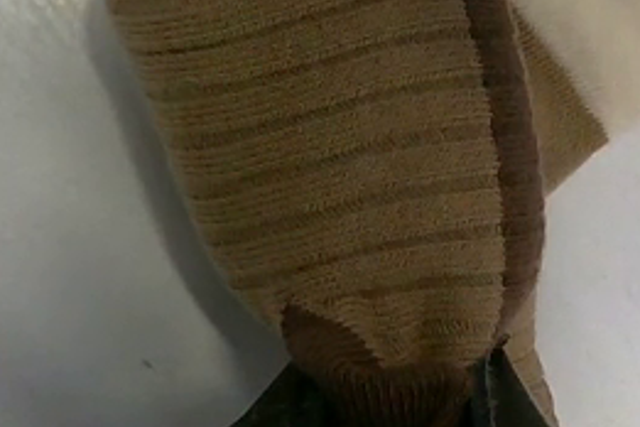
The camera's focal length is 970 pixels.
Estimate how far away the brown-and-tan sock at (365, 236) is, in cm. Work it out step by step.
True span ~ 4.3 cm
Edge pixels: (235, 289), (538, 168)
Span in pixels = sqrt((538 - 235)**2 + (289 - 168)**2) = 326 px
Distance = focal length * true span / span in pixels = 970 * 4.3 / 326 = 12.8 cm
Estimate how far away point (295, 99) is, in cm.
12.4
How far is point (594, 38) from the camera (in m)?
0.16
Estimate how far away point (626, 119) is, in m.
0.17
